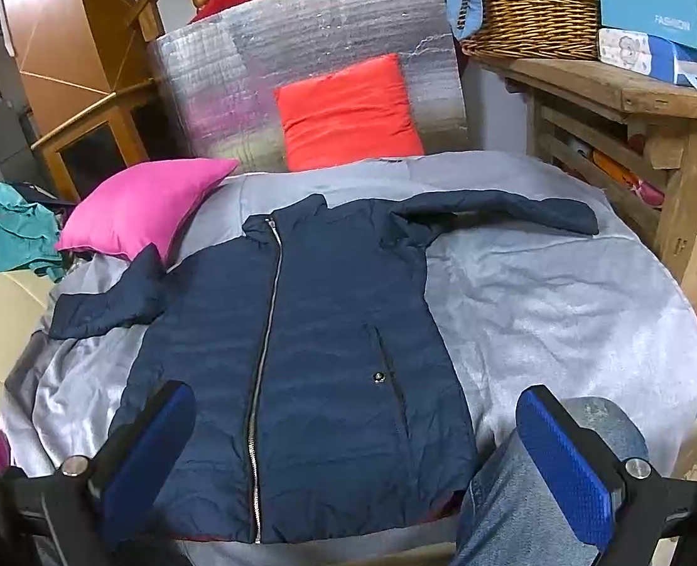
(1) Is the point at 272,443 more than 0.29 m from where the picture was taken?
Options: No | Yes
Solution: Yes
